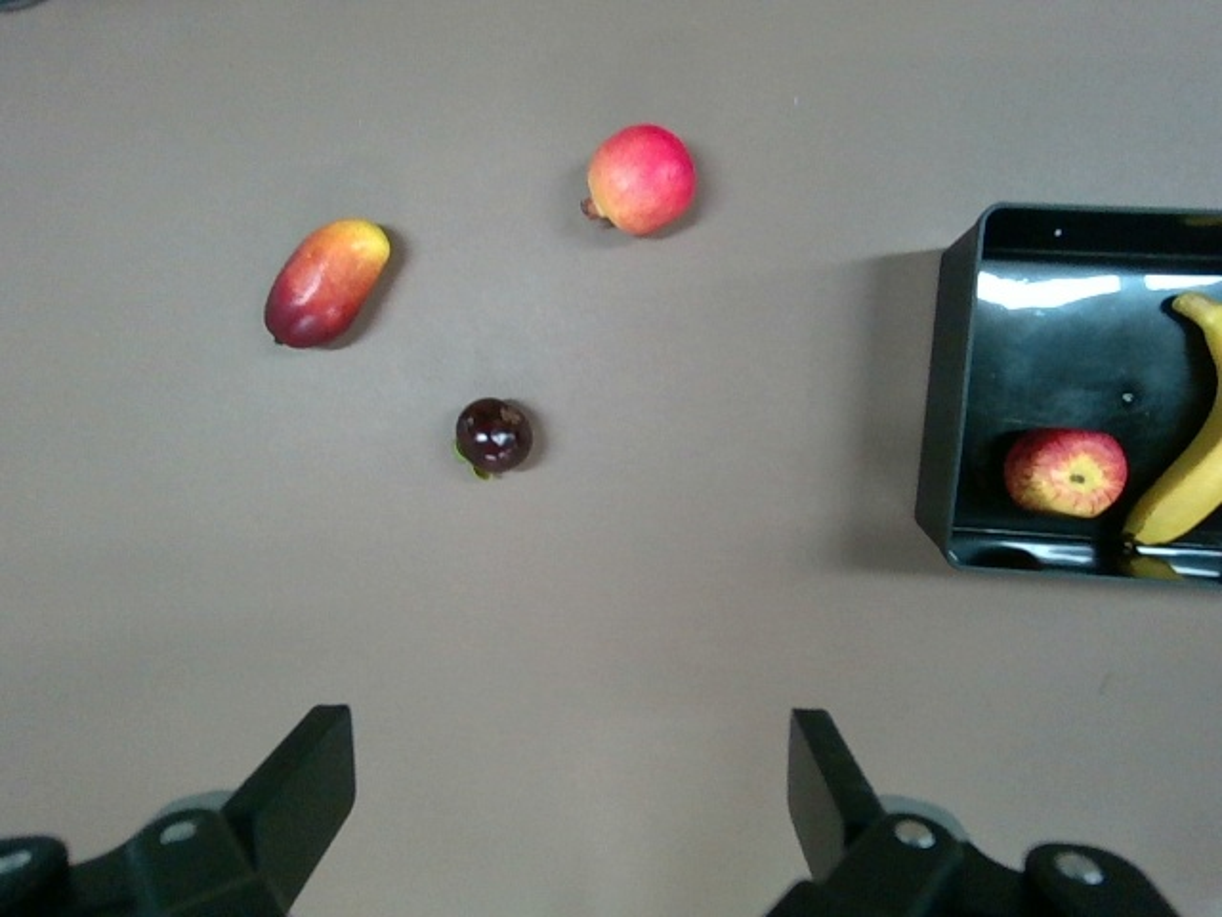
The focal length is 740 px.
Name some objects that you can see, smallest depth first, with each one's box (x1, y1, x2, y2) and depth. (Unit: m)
- red apple: [1004, 428, 1128, 518]; 0.518 m
- red apple: [582, 124, 697, 237]; 0.520 m
- yellow banana: [1125, 292, 1222, 544]; 0.535 m
- black tray: [916, 204, 1222, 583]; 0.570 m
- red apple: [265, 220, 390, 348]; 0.571 m

